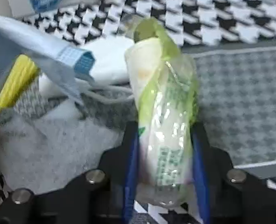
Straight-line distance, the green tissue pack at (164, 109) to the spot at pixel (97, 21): 215 mm.
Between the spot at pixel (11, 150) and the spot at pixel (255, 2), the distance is 276 mm.
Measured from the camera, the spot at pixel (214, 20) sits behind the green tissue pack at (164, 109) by 122 mm.
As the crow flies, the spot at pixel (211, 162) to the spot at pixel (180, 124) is 24 mm.
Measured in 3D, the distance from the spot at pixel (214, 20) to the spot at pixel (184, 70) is 151 mm.
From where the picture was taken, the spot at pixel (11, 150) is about 167 mm away.
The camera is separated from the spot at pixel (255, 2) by 232 mm.
